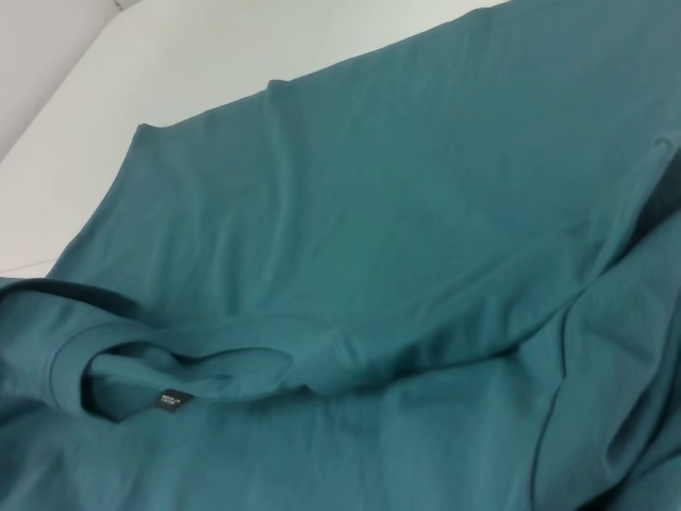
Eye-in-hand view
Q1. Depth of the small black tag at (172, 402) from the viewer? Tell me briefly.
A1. The camera is separated from the small black tag at (172, 402) by 0.371m.

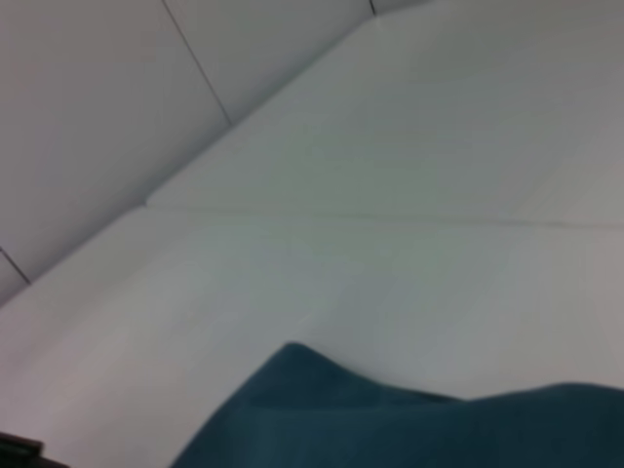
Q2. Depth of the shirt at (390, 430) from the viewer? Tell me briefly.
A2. The camera is separated from the shirt at (390, 430) by 0.305m.

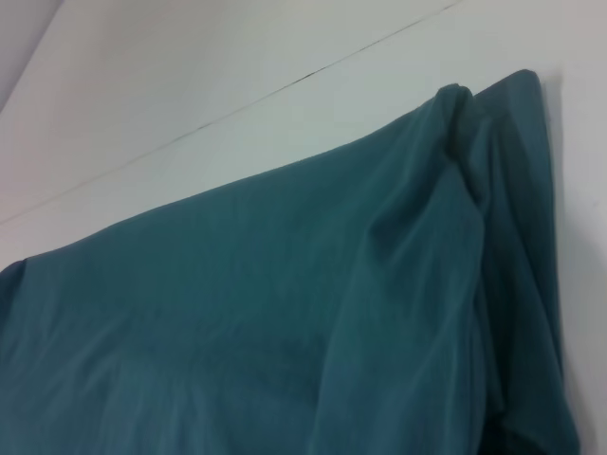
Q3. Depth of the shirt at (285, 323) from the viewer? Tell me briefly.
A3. The camera is separated from the shirt at (285, 323) by 0.305m.

